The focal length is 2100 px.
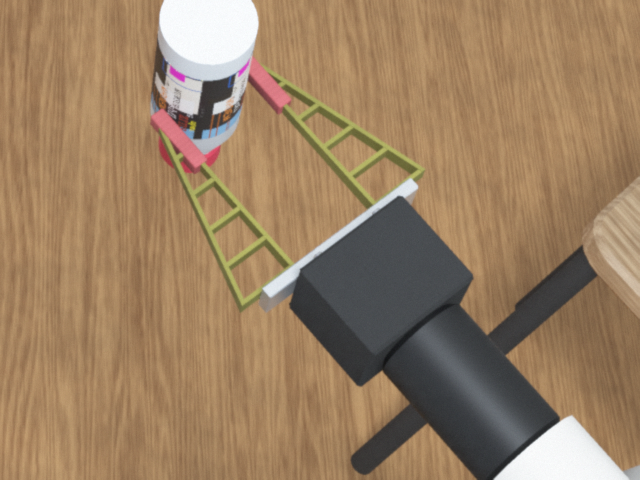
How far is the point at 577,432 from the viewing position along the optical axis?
89.1 centimetres

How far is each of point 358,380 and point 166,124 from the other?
5.65 inches

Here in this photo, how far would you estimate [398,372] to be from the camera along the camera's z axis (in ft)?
2.970

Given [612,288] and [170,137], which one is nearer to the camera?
[170,137]

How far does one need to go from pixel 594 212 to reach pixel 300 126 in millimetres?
1851

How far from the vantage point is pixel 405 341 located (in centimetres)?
90.0

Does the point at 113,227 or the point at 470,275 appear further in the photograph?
the point at 113,227

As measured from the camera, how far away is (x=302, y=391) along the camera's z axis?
2320 millimetres

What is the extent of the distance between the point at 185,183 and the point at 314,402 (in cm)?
140.4

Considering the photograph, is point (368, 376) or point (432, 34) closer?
point (368, 376)

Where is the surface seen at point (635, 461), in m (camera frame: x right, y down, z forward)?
(0.383, 0.269, 2.542)

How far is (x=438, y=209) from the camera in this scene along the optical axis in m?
2.605

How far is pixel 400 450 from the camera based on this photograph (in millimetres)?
2349

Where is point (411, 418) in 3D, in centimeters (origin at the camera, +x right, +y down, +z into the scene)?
(9.7, 18.9, 221.8)

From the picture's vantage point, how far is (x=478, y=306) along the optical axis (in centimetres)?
254.6

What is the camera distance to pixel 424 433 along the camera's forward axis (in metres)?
2.382

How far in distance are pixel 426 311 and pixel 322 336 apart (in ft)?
0.175
